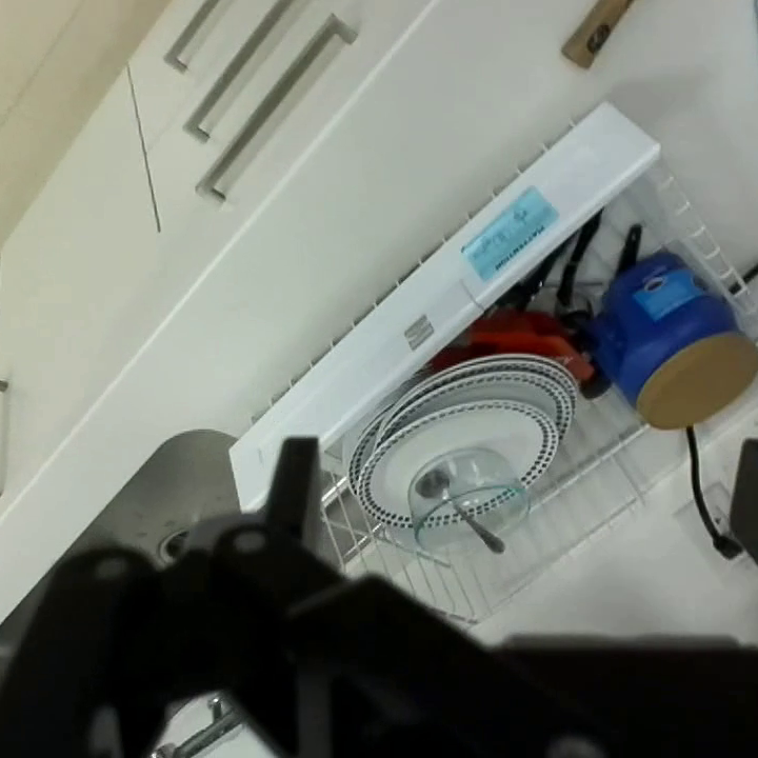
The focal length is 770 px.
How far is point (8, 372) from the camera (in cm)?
109.9
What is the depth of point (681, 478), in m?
1.04
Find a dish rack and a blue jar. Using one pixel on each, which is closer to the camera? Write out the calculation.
Dish rack: pixel (575, 497), depth: about 110.7 cm
Blue jar: pixel (663, 320), depth: about 87.5 cm
Compare the depths: 87.5 < 110.7
Closer to the camera: blue jar
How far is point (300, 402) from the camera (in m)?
0.83
